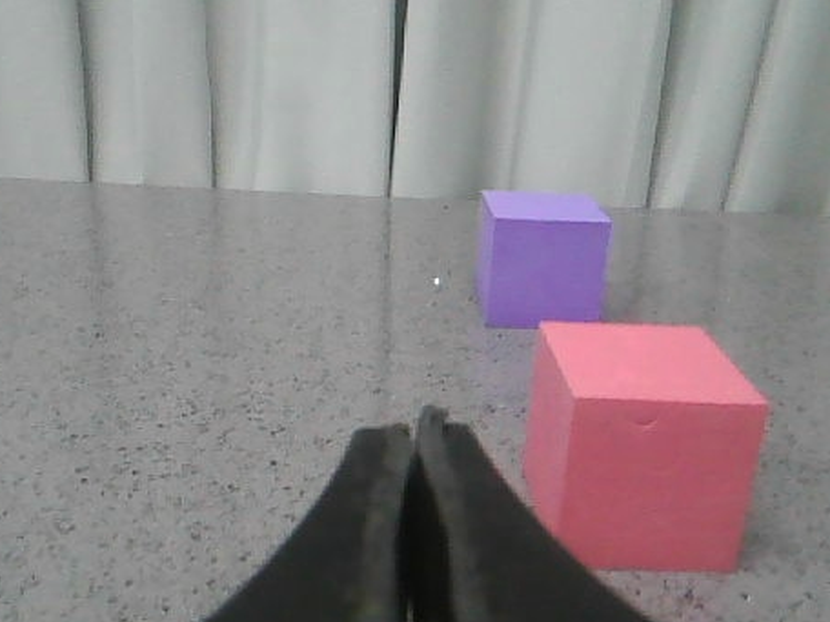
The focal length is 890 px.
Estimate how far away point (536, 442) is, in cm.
32.7
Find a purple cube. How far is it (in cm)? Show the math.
Pixel: (541, 240)
Edges: (480, 257), (605, 265)
Span in the image = sqrt((605 - 480)^2 + (265 - 257)^2) = 125 px
True span ≈ 6.5 cm
Distance from the camera = focal length * true span / span in the image = 890 * 6.5 / 125 = 46.3 cm
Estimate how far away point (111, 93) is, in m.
0.683
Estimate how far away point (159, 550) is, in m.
0.288
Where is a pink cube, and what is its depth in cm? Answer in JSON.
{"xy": [647, 426], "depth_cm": 27.7}
